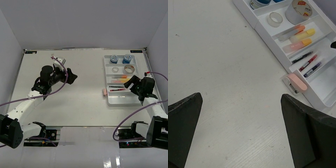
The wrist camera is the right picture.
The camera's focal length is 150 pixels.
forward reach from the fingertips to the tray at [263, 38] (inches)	12.1
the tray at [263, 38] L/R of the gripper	right
